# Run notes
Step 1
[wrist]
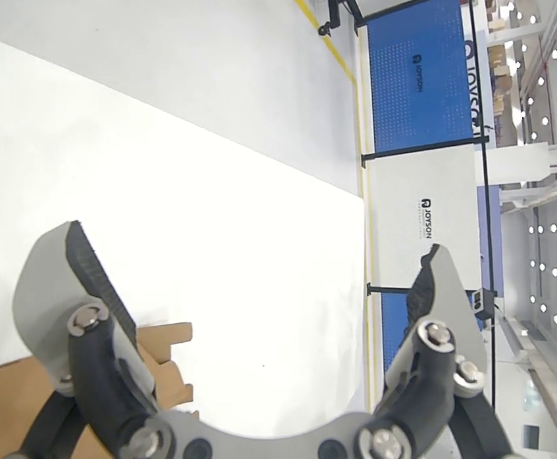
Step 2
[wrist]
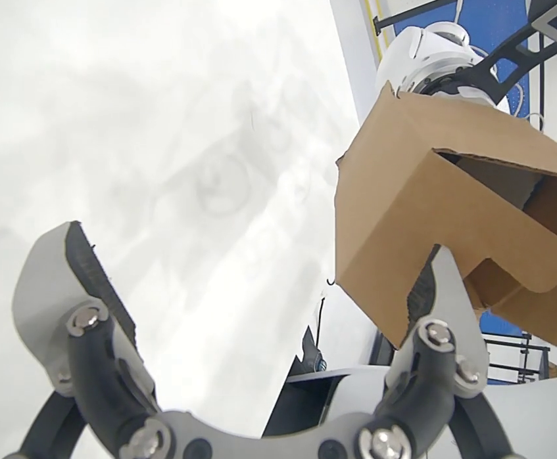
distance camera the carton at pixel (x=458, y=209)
~12 cm.
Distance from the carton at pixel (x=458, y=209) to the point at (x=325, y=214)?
~43 cm.
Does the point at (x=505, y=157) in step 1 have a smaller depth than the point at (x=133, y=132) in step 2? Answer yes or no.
No.
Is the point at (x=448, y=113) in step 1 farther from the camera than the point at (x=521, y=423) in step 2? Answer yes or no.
Yes.
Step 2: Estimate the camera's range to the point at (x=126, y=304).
~23 cm.
